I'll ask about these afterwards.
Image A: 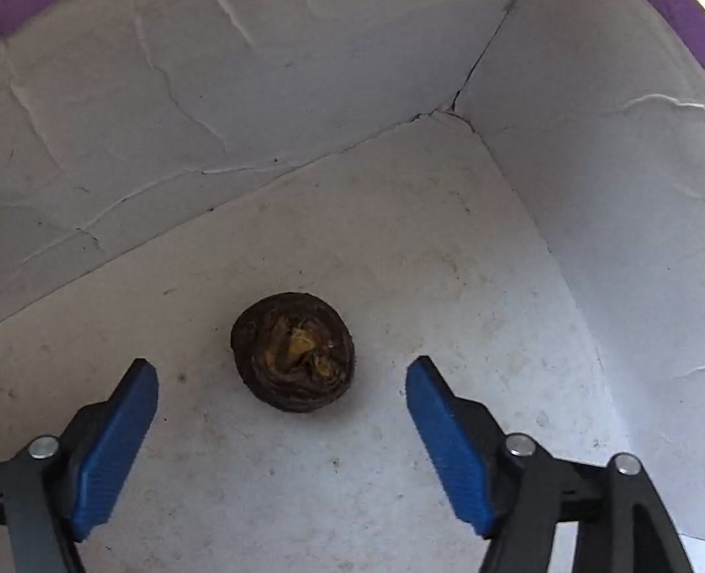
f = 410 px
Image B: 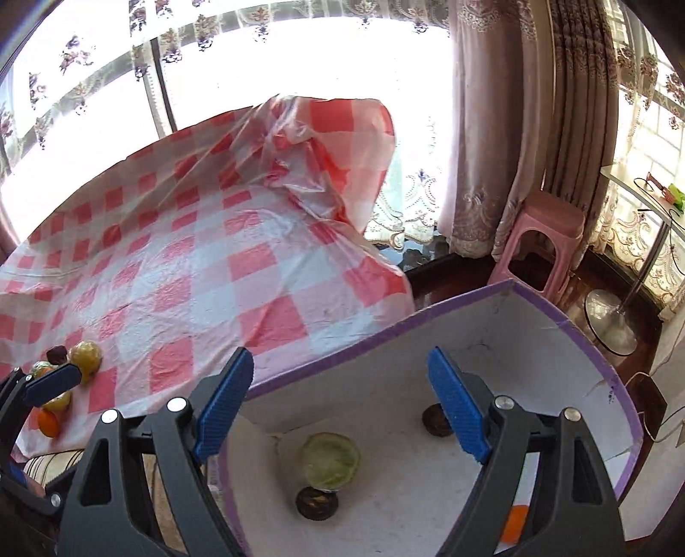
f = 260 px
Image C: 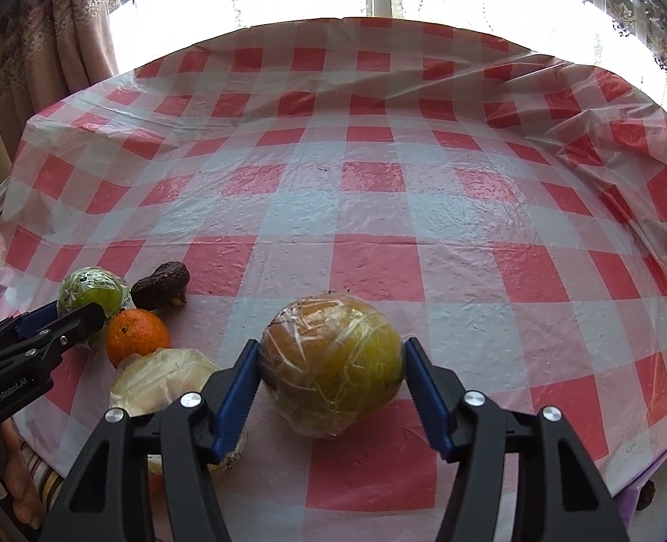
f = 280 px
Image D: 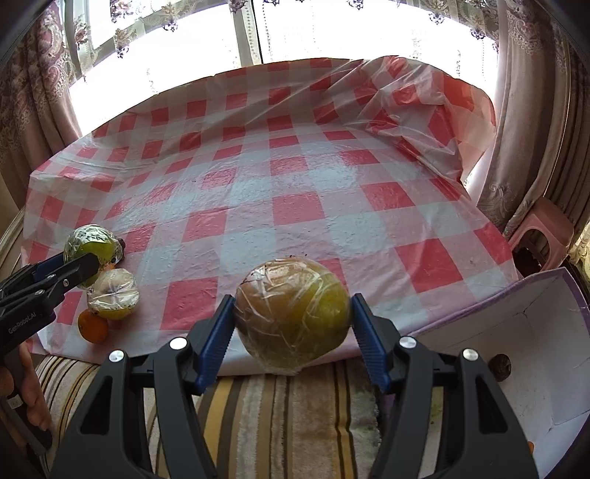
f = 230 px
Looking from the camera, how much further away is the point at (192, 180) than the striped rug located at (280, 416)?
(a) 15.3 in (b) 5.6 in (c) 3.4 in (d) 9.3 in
d

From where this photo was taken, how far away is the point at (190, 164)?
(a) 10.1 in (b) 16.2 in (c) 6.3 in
b

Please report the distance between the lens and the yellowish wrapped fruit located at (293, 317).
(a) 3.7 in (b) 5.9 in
a

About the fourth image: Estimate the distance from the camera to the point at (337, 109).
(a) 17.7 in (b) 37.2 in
a

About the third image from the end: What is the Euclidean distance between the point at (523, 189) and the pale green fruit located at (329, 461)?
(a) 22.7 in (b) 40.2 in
b

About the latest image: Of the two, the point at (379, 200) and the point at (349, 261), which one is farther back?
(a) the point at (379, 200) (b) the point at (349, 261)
a

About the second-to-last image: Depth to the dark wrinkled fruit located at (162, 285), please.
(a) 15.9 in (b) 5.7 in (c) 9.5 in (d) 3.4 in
b

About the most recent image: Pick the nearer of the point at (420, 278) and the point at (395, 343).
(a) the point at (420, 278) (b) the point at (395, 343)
b

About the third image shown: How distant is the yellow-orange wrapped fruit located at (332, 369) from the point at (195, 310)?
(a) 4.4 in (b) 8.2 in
a

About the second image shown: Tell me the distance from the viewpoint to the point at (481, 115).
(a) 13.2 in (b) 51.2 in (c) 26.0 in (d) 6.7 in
c

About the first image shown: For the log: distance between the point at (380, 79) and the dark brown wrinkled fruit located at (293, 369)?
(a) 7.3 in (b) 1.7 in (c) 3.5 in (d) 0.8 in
c

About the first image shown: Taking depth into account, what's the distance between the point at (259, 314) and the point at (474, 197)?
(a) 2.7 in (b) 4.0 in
b

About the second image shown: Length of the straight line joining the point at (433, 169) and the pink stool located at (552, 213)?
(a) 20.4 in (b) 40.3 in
a

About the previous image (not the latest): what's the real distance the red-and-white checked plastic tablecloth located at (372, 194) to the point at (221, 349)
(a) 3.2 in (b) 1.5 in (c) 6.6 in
c

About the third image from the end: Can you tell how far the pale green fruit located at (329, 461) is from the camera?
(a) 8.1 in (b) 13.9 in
a

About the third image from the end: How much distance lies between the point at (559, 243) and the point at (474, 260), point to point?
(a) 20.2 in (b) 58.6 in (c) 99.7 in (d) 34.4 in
a

